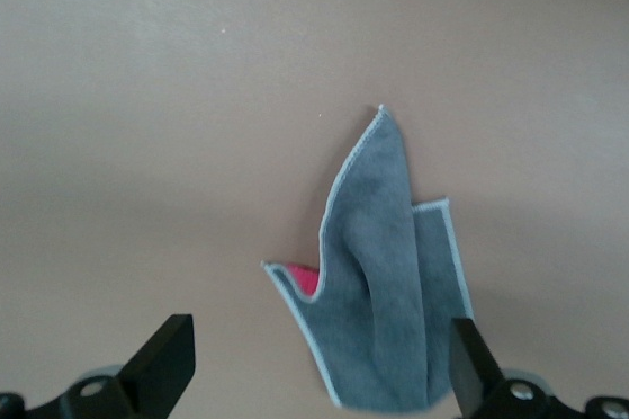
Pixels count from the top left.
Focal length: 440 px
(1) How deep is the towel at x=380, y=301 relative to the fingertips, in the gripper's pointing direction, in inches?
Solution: about 6.8 in
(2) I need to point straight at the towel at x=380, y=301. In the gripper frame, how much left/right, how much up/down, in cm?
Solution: 3.3 cm right and 6.6 cm down
